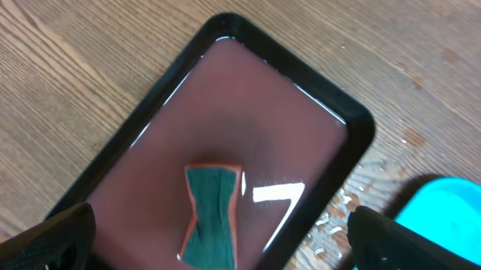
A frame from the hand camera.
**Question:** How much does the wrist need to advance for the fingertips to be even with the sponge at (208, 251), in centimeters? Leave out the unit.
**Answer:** 9.0

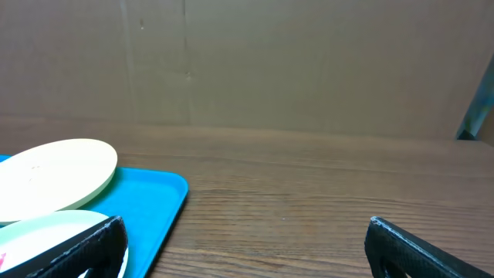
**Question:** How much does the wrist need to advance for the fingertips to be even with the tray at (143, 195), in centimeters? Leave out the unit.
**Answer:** 23.5

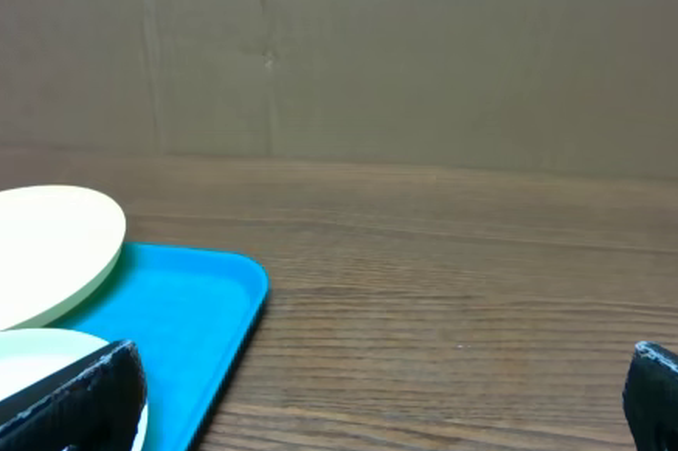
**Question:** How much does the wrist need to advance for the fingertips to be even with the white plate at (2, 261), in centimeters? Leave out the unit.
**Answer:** 26.6

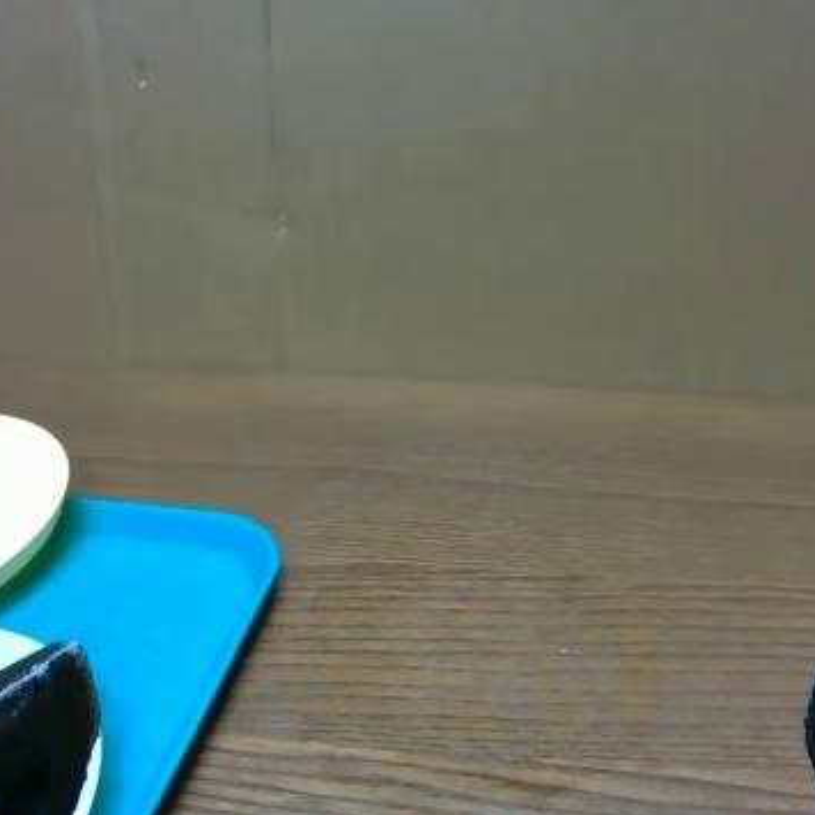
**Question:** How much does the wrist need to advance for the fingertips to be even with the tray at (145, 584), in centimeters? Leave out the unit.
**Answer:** 23.3

